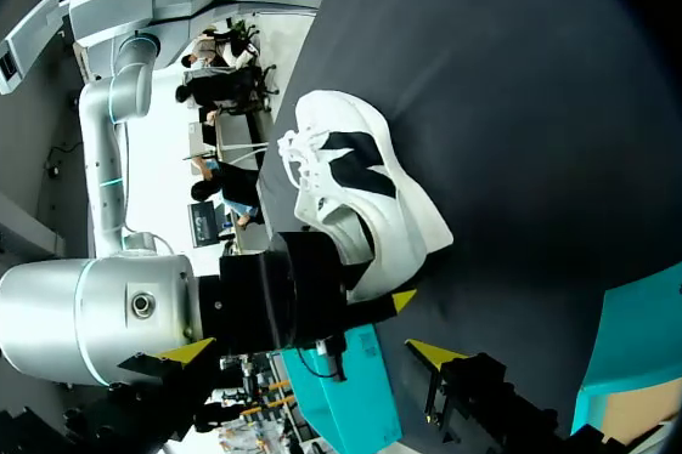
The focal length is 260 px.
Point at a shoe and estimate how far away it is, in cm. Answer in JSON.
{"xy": [355, 189], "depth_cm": 24.0}
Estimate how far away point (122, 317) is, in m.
0.117
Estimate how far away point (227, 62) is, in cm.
323.5
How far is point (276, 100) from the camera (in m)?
2.807
